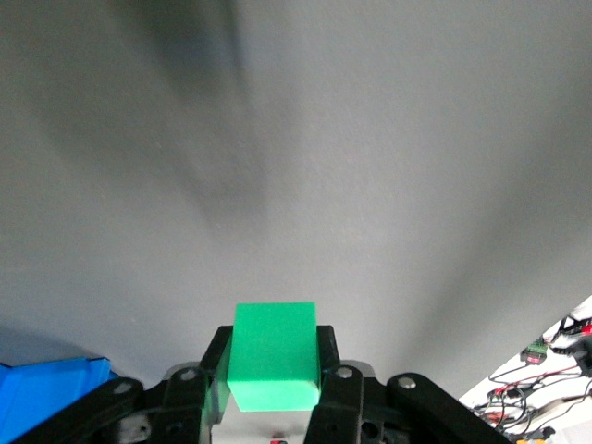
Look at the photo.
Prompt: Who's closer to the camera, the surface at <235, 59> or the surface at <99, 281>?
Response: the surface at <235, 59>

Prompt: distance from the green cube located at <275, 357> to the surface at <235, 59>? Use centimetres.
Response: roughly 14.0 cm

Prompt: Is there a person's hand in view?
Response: No, none is visible.

Prompt: Along the viewing direction, how far away is the green cube located at <275, 357>? Use centimetres.
Response: roughly 13.7 cm

Prompt: How far apart, point to point, are the surface at <308, 205> and the surface at <92, 395>? Use centimetres.
Response: roughly 18.3 cm

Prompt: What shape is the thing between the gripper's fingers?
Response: It is a block shaped like a cube.

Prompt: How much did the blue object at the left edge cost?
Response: Can't tell from the photo.

